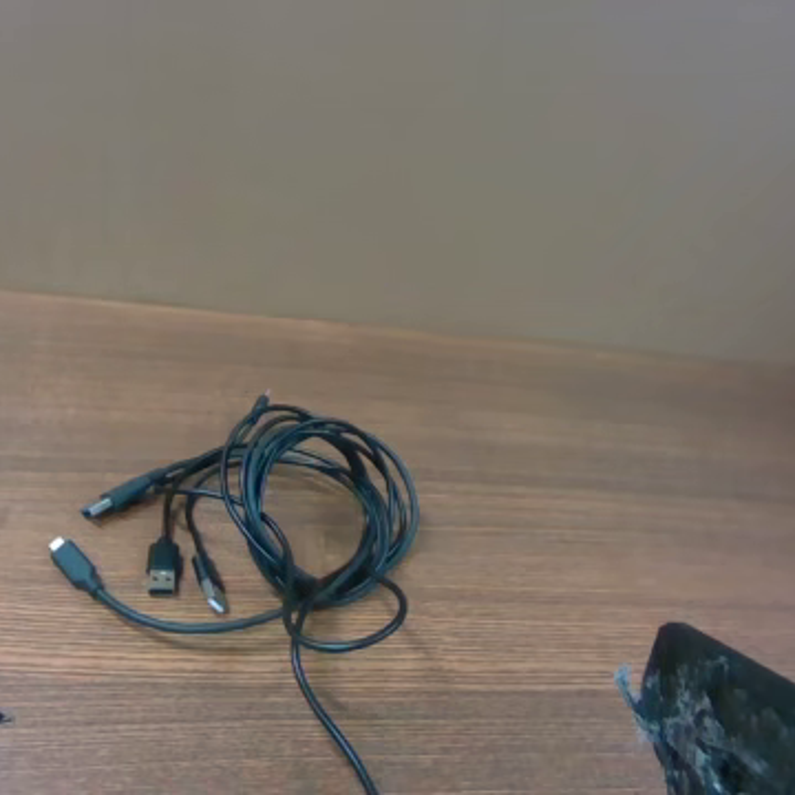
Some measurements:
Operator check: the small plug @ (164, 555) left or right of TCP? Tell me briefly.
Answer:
With the gripper as reference, the small plug @ (164, 555) sits to the left.
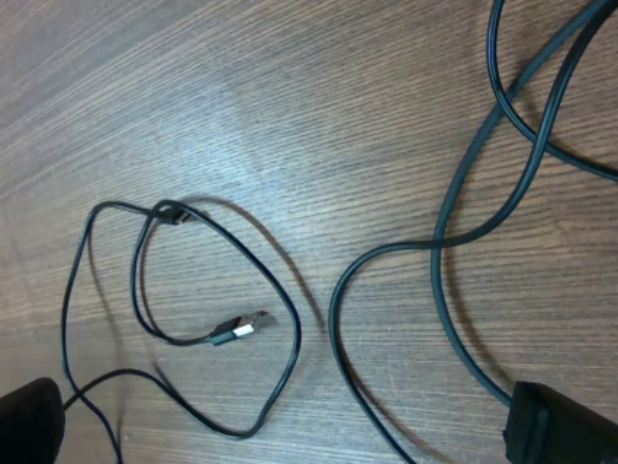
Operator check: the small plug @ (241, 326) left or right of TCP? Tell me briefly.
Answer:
With the gripper as reference, the small plug @ (241, 326) sits to the left.
